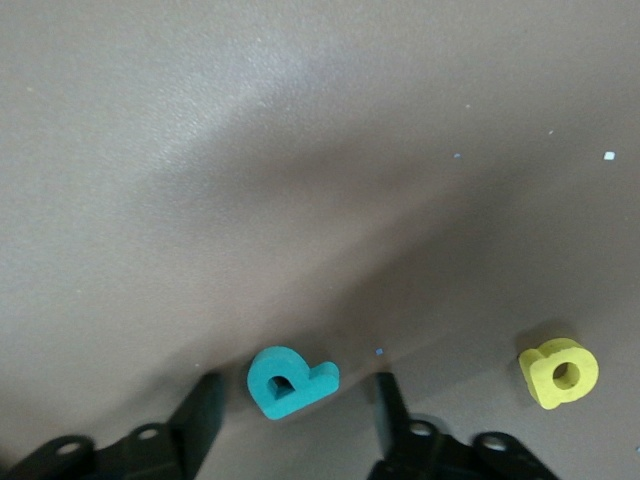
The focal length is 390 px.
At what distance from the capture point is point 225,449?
0.160m

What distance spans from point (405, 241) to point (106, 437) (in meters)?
0.144

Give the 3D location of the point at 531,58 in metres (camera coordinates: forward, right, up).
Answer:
(0.127, 0.069, 0.061)

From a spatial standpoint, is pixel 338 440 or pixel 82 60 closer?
pixel 82 60

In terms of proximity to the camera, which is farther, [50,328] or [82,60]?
[50,328]

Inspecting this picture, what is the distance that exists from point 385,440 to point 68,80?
0.515 ft

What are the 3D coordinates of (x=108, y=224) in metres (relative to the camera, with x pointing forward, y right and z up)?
(0.136, -0.076, 0.007)

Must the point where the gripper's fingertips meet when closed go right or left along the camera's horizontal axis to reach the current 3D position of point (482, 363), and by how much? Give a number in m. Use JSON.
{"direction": "right", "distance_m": 0.074}

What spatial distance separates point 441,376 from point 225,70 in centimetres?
13.8

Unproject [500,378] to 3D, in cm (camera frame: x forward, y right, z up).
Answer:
(15.6, 7.2, -5.4)

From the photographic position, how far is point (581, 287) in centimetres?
14.8

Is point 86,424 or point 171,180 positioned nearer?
point 171,180

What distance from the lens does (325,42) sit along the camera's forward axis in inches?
4.86

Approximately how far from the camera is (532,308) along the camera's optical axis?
5.87 inches

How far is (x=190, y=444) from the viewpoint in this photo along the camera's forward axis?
0.121 m

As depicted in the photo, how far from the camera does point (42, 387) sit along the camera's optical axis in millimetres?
151

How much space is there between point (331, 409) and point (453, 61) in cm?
13.7

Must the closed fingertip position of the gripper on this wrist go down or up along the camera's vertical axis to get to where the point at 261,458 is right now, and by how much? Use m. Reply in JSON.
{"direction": "down", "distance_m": 0.028}

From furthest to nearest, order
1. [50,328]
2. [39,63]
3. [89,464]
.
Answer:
[50,328], [39,63], [89,464]

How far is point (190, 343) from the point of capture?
0.148 metres

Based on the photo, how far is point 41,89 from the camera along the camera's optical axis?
124mm

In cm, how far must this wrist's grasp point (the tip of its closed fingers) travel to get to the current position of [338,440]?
2.6

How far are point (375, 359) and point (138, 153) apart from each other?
0.376 feet

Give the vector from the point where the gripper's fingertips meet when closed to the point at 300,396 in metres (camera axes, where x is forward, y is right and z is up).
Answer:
(-0.017, 0.002, 0.004)

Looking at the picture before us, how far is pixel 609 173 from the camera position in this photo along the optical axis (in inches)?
5.40

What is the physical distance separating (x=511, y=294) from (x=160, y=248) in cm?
13.2

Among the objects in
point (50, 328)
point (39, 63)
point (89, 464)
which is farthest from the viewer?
point (50, 328)
